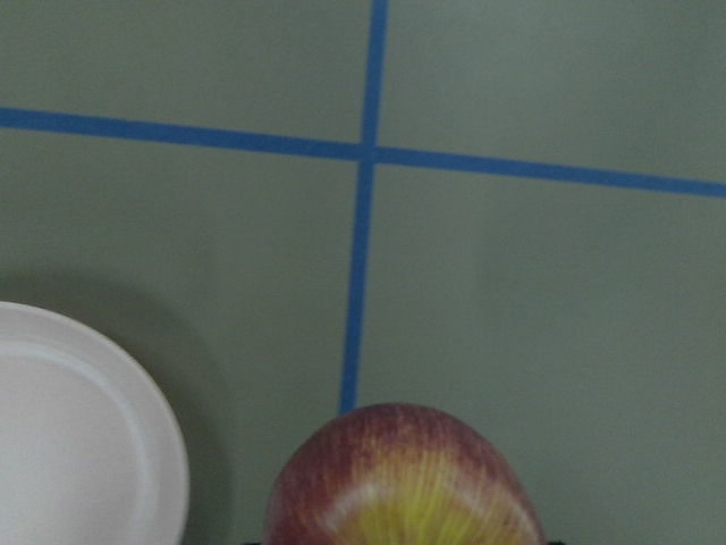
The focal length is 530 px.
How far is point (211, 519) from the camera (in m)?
0.30
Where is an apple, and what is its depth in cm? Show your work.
Location: (391, 474)
Edges: (279, 474), (514, 474)
Span in the image = 514 - 279 = 235 px
Actual span ≈ 7.8 cm
Distance from the camera = focal length × actual span / span in the image = 530 × 7.8 / 235 = 17.6 cm
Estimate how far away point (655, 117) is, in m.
0.35
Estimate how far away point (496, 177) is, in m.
0.33
